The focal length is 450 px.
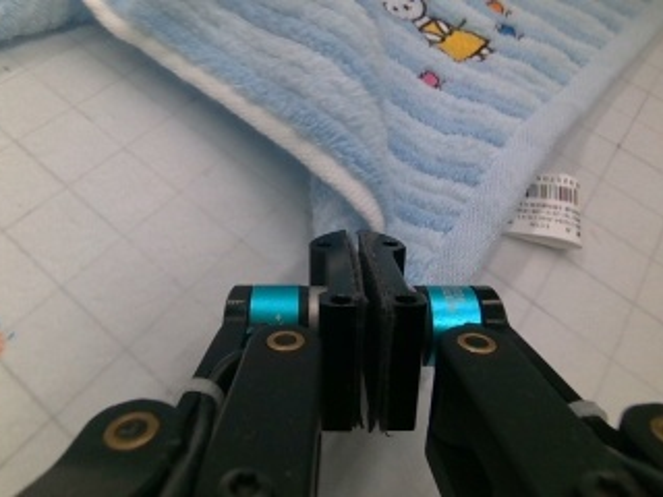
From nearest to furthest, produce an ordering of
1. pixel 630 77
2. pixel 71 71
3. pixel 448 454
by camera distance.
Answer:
pixel 448 454, pixel 71 71, pixel 630 77

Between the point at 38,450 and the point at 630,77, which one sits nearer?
the point at 38,450

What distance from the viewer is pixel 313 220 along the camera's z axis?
12.1 centimetres

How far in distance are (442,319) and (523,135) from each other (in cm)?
10.6

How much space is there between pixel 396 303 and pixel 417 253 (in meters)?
0.041

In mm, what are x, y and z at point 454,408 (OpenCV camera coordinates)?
(18, 24, 68)

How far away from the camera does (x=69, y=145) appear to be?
0.129m

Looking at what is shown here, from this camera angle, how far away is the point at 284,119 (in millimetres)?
127

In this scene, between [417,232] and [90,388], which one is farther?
[417,232]

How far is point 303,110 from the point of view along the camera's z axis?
12.8 cm

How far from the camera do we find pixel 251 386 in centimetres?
6.1

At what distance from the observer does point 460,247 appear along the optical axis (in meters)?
0.128

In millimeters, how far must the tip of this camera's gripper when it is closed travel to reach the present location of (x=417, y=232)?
23

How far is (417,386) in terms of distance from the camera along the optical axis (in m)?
0.079

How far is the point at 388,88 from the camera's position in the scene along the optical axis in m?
0.162

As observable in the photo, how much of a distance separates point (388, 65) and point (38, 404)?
0.151m

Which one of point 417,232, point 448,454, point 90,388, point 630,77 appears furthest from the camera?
point 630,77

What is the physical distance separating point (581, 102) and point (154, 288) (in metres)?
0.169

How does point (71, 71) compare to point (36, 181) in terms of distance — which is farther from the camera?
point (71, 71)

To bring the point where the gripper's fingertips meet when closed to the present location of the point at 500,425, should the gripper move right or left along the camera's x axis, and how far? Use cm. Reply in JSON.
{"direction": "right", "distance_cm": 1.7}

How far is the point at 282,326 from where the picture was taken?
74mm

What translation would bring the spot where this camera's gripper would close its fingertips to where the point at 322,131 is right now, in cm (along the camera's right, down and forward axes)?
(-0.7, -4.0, 1.3)

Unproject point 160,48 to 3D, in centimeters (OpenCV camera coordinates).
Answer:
(-5.2, -6.1, 13.4)

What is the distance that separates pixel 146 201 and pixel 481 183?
10.2 cm

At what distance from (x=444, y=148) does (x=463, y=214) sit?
0.026 m

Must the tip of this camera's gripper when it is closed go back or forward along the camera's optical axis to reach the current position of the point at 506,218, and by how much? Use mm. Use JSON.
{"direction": "forward", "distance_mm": 27}

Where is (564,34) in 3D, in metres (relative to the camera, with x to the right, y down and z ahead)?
(0.100, -0.092, 0.196)
